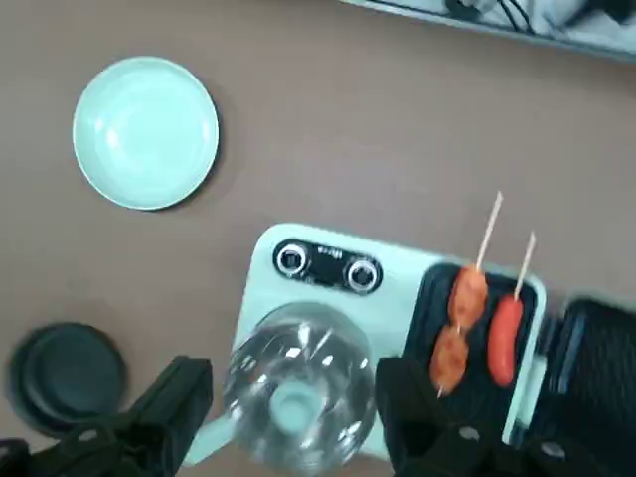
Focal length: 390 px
I want to know how far the spot at (309,305) is from the camera. The range from the camera to the spot at (309,305) is 0.458 m.
From where this photo was taken, how far away is the spot at (345,190)? The camera sees the spot at (345,190) at a depth of 0.516 m.
What distance is there between the spot at (515,169) and the spot at (309,305)? The distance separating the spot at (515,169) and the spot at (309,305) is roughly 0.321 m.
Measure the straight-line distance from the spot at (321,426) to the spot at (560,123). A string stretched from the spot at (321,426) to the spot at (560,123) would measure 0.472 m.
